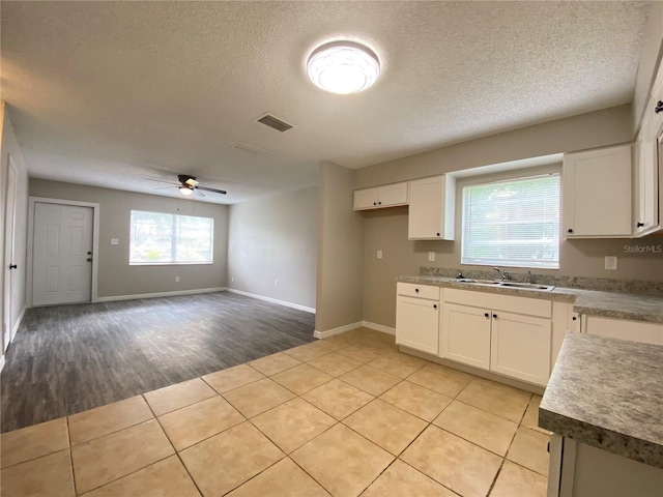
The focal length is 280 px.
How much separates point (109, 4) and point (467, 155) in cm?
318

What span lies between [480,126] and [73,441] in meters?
4.08

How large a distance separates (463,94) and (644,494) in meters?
2.43

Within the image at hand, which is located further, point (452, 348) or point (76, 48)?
point (452, 348)

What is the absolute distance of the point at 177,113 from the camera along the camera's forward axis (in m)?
2.60

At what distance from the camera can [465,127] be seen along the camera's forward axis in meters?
2.79

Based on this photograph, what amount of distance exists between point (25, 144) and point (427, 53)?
4.73m

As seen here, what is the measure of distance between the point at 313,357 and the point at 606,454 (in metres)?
2.78

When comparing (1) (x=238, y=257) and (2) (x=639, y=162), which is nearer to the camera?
(2) (x=639, y=162)

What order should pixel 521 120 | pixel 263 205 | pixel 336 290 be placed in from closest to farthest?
pixel 521 120
pixel 336 290
pixel 263 205

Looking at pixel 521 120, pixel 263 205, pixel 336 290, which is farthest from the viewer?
pixel 263 205

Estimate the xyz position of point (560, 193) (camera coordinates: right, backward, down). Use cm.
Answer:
(228, -276, -55)

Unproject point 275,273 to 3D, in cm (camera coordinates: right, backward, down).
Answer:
(-129, -632, 58)

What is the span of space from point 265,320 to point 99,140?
3.34 m

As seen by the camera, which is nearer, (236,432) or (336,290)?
(236,432)

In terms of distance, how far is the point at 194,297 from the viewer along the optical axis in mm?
6652

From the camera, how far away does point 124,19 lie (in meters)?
1.55

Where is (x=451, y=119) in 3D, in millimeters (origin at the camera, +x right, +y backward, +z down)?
(1132, -2625, -1220)

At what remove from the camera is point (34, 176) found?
5.09 metres

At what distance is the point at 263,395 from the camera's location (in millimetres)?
2336

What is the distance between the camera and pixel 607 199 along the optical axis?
231cm

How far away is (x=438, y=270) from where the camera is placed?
3.56 metres

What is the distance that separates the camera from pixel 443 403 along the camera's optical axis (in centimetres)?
226
